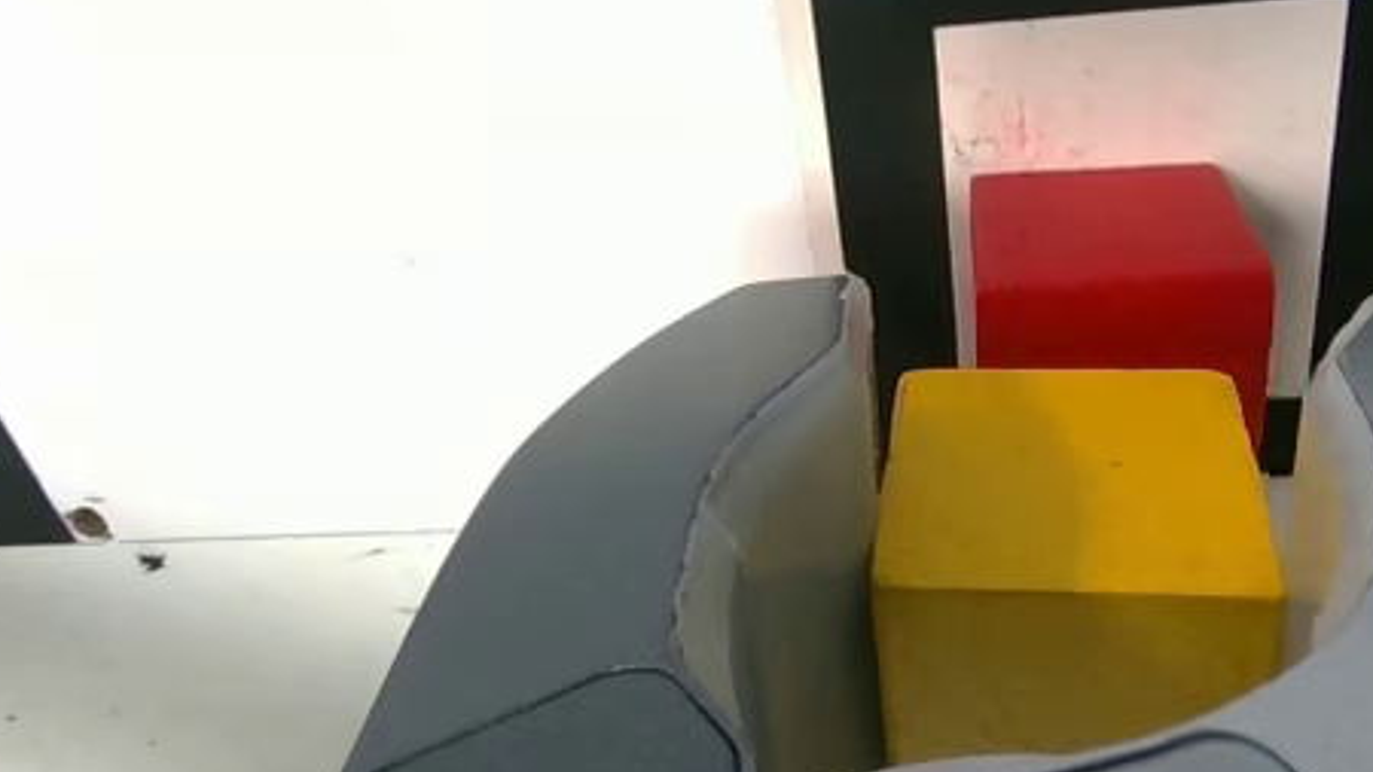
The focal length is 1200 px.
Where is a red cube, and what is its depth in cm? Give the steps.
Pixel: (1106, 266)
Endpoints: (974, 306), (1270, 306)
Size in the image = 1270 - 974 = 296 px
True size ≈ 3.8 cm
Distance from the camera = focal length * true size / size in the image = 1200 * 3.8 / 296 = 15.4 cm
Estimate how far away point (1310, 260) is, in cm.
19.7
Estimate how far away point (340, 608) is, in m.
0.253
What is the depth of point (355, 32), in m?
0.185
